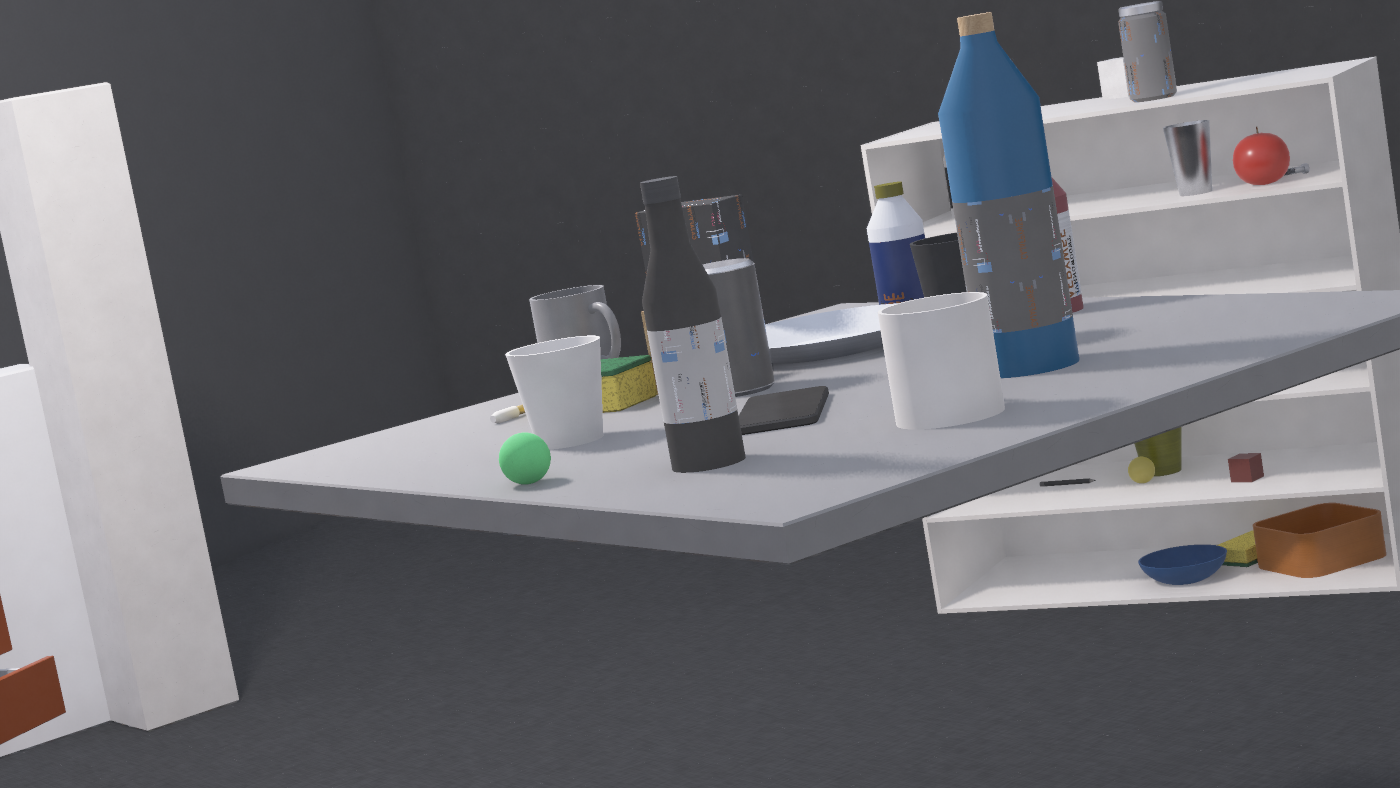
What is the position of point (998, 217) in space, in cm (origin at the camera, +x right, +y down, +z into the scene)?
(25.5, -15.1, 212.3)

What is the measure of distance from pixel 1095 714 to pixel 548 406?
1390 mm

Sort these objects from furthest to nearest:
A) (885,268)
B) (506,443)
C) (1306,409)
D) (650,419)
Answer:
(1306,409), (885,268), (650,419), (506,443)

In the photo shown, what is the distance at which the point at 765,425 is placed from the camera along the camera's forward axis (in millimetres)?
2094

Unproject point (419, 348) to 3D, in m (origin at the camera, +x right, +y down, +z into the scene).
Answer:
(-0.710, -0.115, 6.289)

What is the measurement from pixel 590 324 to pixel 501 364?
12.331 feet

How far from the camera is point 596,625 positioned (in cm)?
433.4

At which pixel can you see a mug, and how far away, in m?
[941,360], 1.961 m

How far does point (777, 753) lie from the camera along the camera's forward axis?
3410 millimetres

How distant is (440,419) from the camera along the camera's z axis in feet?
8.223

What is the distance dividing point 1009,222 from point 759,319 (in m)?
0.293

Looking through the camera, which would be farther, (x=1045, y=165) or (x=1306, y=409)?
(x=1306, y=409)

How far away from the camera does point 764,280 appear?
5.918 meters

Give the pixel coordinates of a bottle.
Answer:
(687,341)

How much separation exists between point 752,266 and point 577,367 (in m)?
0.225

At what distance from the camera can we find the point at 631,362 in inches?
93.31

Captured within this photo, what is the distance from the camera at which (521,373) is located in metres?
2.188

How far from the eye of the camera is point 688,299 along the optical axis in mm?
1945

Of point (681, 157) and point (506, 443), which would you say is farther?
point (681, 157)
